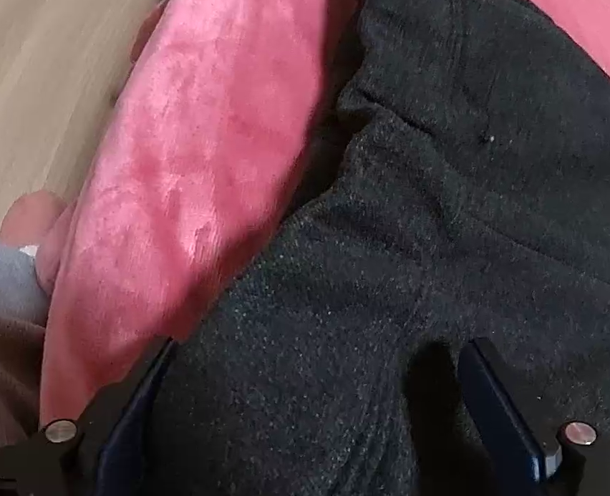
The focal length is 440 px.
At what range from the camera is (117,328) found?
121mm

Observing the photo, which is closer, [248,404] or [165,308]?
[248,404]

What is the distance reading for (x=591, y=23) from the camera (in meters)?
0.40

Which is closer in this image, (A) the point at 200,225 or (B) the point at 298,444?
(B) the point at 298,444

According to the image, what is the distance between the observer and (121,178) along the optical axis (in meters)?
0.14

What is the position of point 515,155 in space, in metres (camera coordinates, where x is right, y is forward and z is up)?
(0.089, 0.171, 0.038)

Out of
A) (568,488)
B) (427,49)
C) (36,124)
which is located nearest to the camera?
(568,488)

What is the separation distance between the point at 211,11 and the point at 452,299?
156mm

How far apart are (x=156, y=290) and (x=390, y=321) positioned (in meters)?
0.07

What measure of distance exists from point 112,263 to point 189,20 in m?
0.11

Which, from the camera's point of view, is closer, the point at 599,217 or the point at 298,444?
the point at 298,444

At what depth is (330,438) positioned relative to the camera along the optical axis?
0.328 ft

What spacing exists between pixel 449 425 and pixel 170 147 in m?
0.12

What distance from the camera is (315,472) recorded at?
0.311 feet

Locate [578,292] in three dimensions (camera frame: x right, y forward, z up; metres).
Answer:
(0.105, 0.147, -0.019)

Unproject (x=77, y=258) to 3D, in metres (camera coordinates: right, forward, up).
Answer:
(-0.071, 0.126, -0.004)

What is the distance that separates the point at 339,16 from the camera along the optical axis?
0.20 m

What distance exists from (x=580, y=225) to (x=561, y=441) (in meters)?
0.13

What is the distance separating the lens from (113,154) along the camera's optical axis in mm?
141

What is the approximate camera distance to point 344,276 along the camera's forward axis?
12.3 centimetres

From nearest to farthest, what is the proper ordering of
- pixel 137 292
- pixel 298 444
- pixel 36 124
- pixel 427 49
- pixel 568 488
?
1. pixel 568 488
2. pixel 298 444
3. pixel 137 292
4. pixel 427 49
5. pixel 36 124

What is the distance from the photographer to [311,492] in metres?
0.09

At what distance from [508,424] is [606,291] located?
0.11 m
